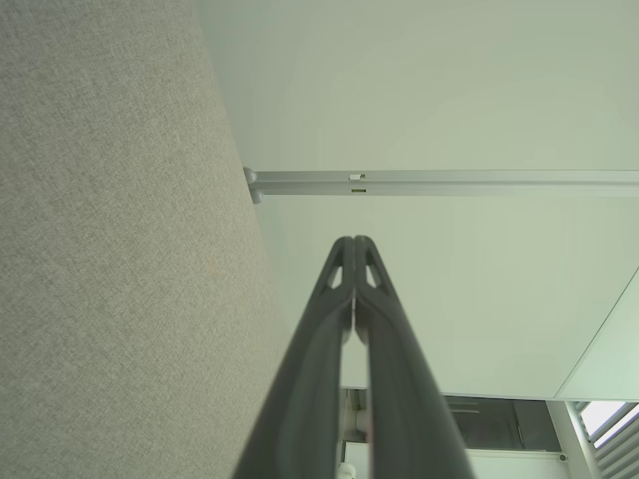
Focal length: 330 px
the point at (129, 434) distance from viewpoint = 233 mm.
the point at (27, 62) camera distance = 160 mm.
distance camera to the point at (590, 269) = 658 mm.
